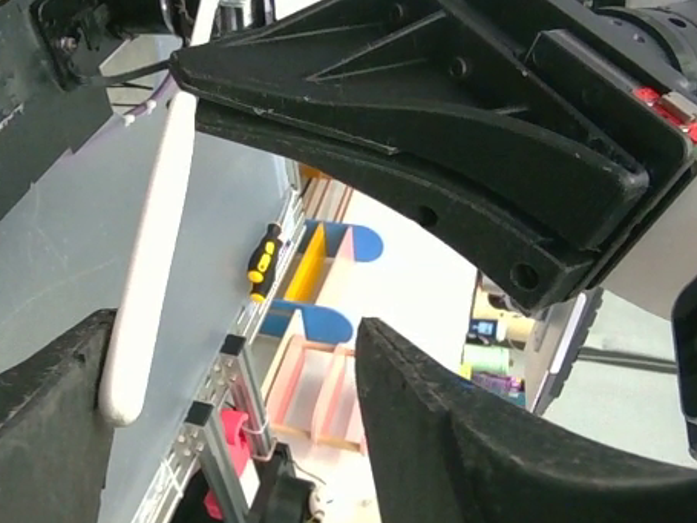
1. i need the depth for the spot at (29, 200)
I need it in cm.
45.8cm
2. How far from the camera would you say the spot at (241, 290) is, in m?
0.884m
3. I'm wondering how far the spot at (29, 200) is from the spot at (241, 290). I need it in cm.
44.2cm
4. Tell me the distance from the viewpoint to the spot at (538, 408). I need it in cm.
68.9cm
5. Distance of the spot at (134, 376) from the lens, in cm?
11.9cm
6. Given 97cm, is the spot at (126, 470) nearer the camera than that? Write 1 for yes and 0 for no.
1
